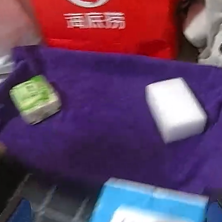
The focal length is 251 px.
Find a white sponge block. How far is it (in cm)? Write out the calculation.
Pixel: (176, 109)
Opposite edges: (153, 118), (196, 98)
Size in pixels = √((196 - 153)² + (118 - 98)²) = 47 px
Physical size ≈ 6.0 cm
Distance = focal length × physical size / size in pixels = 251 × 6.0 / 47 = 32.0 cm
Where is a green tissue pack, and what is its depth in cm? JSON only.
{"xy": [33, 99], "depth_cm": 33.8}
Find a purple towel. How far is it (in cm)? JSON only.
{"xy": [114, 141], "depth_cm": 30.8}
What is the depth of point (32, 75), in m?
0.405
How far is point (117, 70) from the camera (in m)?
0.378
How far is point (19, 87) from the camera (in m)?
0.362
